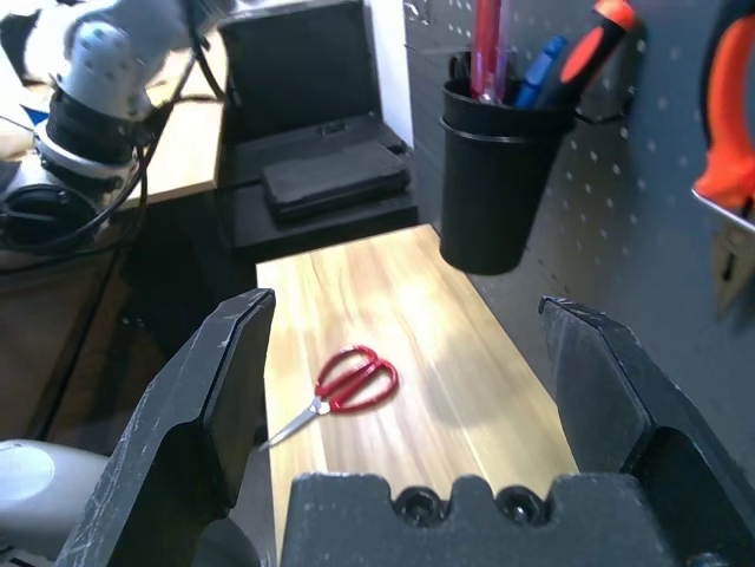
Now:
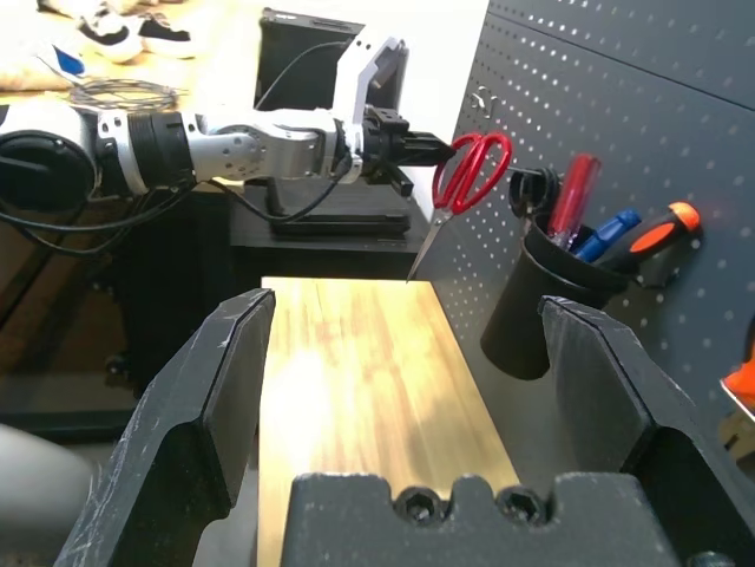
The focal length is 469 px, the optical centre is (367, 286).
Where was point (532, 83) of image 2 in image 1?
out of view
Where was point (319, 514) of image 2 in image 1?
on the gripper
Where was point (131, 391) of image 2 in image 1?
hidden
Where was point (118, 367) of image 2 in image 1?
hidden
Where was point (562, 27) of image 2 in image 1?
out of view
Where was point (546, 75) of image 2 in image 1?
out of view
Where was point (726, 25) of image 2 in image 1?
out of view
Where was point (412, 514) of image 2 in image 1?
on the gripper
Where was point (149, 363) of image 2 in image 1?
hidden
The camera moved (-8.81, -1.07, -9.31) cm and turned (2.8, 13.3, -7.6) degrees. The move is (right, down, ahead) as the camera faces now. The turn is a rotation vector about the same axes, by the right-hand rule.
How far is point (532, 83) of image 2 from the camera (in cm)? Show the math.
Same point in image 1: out of view, so can't triangulate
Depth by eye ~ 50.9 cm
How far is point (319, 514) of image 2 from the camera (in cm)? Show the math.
Same point in image 1: it moves with the camera, so can't triangulate
Depth by eye ~ 5.6 cm
